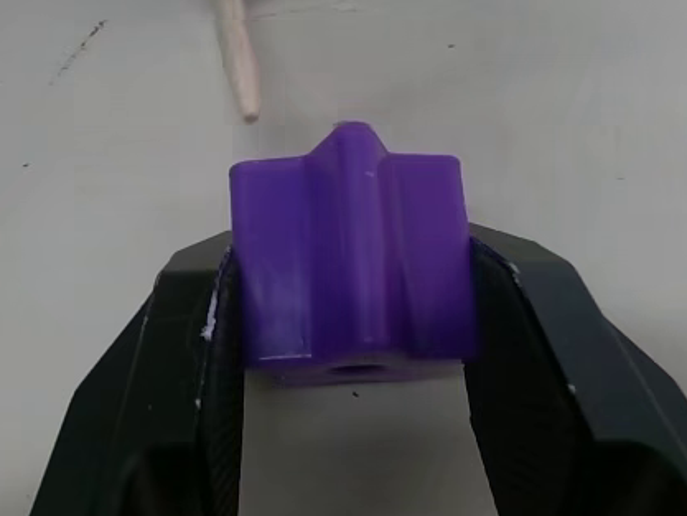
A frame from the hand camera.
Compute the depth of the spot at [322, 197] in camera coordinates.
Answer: 8.3 cm
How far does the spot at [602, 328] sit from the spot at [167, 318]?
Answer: 4.5 cm
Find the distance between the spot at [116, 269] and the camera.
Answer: 10.1 cm
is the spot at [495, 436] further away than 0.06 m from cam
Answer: Yes
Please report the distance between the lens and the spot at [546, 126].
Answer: 11.4 cm
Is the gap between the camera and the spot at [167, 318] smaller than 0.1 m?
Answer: Yes
